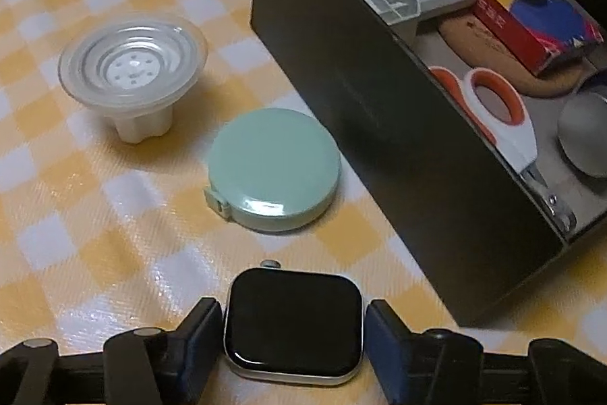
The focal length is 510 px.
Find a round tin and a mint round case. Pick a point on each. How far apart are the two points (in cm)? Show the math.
Round tin: pixel (597, 125), depth ≈ 19.5 cm
Mint round case: pixel (274, 169), depth ≈ 18.8 cm
Offset across the image ≈ 14.5 cm
Depth offset = 19.5 - 18.8 = 0.7 cm
Distance = sqrt(offset across the image^2 + depth offset^2) = sqrt(14.5^2 + 0.7^2) = 14.5 cm
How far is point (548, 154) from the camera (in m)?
0.226
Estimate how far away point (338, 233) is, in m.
0.189
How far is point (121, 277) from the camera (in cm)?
16.8
